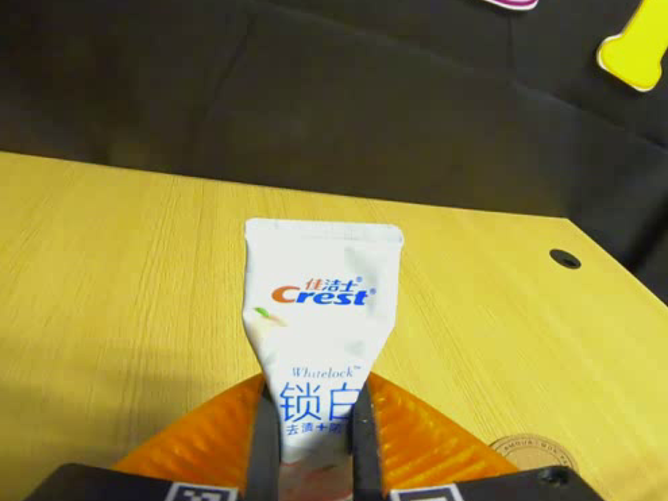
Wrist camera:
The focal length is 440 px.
(1) What's the camera's distance to the toothpaste at (317,324)? (in centimetres) Answer in JSON.
Solution: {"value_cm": 12.6}
(2) Depth reading at the bench at (26,297)? (in centimetres) Answer in JSON.
Solution: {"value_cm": 27.1}
(3) Pixel (352,311) and pixel (66,269): which of them is farther from the lens? Answer in JSON.
Solution: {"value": "pixel (66,269)"}
